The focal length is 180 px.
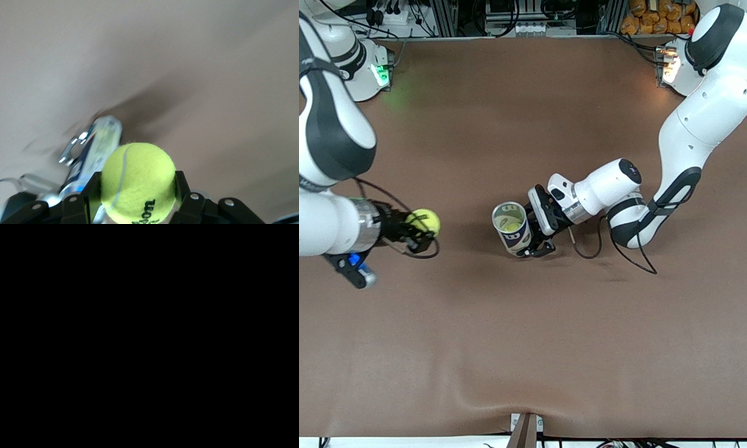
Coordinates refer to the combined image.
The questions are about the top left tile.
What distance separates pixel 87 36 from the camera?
346 mm

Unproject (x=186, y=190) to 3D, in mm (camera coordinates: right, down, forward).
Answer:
(24, 53, 122)

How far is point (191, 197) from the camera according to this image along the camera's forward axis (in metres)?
0.111

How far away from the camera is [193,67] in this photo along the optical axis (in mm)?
372

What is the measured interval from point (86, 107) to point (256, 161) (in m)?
0.481

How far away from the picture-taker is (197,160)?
1.673 ft

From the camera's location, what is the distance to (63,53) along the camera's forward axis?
36.3 cm

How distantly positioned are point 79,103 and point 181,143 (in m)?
0.274

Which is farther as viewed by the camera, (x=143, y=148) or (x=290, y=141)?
(x=290, y=141)

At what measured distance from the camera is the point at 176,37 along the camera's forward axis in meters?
0.343

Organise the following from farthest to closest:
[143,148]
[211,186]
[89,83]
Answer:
[211,186]
[89,83]
[143,148]

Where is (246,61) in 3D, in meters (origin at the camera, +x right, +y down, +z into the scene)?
(0.194, -0.105, 0.362)

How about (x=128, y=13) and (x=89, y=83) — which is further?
(x=89, y=83)

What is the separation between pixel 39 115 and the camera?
43.4 centimetres

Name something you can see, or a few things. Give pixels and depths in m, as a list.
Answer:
- ball [138,180]: 0.125 m

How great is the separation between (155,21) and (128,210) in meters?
0.314

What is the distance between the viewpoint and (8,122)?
17.67 inches

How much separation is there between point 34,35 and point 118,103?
211mm
